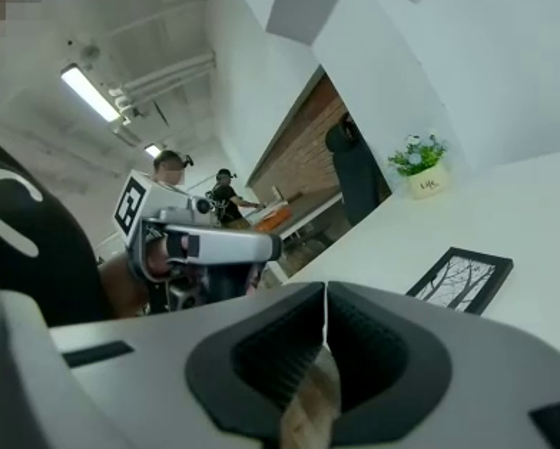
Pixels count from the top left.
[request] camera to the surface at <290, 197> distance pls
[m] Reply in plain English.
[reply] Approximately 3.0m.
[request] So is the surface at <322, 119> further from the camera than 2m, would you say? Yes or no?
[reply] No.
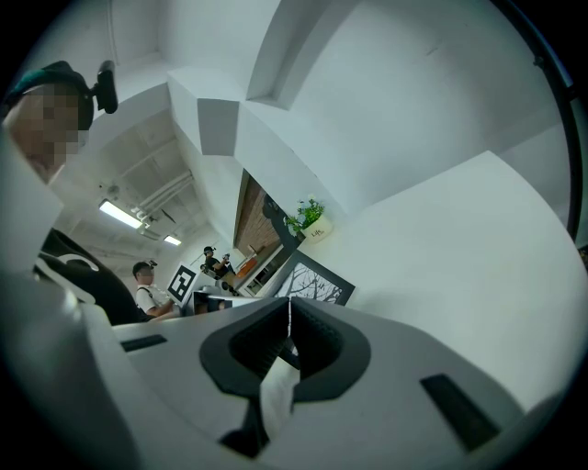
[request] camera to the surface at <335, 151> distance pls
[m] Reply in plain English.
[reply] Approximately 0.5m.
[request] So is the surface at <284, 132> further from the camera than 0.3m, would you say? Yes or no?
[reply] Yes.
